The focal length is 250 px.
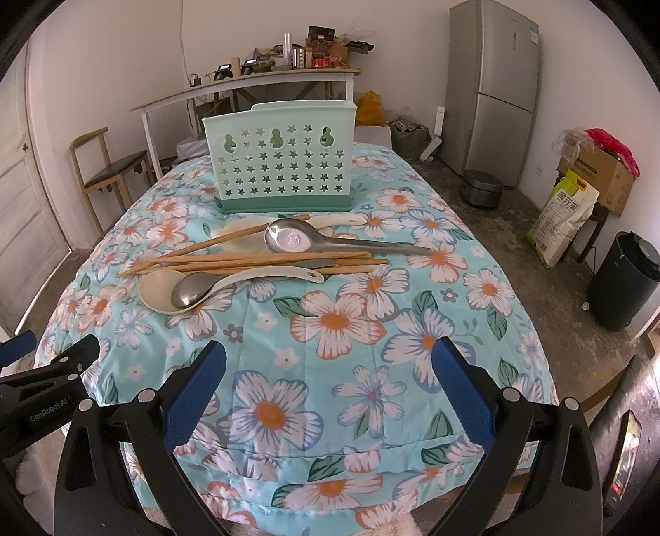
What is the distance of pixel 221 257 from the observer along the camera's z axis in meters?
0.239

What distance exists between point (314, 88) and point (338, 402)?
84.18 inches

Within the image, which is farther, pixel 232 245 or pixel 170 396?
pixel 232 245

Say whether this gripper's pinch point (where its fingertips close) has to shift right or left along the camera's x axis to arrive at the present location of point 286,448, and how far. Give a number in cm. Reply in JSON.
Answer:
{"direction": "left", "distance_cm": 2.6}

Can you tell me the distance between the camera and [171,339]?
0.584 feet

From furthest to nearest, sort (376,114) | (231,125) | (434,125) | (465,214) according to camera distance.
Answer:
(434,125) → (376,114) → (465,214) → (231,125)

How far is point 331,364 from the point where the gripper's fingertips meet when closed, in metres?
0.051

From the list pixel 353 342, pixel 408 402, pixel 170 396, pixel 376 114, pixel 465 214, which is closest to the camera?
pixel 170 396

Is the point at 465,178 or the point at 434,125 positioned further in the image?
the point at 434,125

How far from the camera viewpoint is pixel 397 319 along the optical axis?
0.201 meters

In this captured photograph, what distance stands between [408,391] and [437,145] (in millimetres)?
2333

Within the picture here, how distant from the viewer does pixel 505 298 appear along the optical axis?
213 mm

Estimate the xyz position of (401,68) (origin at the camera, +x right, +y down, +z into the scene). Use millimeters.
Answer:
(649, -1789, 1615)

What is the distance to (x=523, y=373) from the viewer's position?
15.1cm

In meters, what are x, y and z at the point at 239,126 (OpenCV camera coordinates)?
(-0.104, -0.172, 0.252)

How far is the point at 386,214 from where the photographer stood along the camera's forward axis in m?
0.317

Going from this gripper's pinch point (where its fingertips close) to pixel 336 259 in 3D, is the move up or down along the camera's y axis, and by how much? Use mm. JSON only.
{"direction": "up", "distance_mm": 49}

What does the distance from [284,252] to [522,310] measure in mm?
258

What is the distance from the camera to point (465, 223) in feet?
4.138

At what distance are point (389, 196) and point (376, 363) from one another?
0.257 m

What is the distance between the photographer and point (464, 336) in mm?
184

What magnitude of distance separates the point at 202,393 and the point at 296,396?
8.6 centimetres

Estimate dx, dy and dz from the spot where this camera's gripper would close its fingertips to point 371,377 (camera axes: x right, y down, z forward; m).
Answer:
(0.030, 0.036, 0.034)

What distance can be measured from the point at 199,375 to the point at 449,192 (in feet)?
5.940

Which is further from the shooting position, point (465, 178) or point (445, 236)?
point (465, 178)

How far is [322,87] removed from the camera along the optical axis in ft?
5.273

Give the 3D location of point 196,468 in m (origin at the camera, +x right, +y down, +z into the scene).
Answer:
(-0.086, 0.128, 0.112)
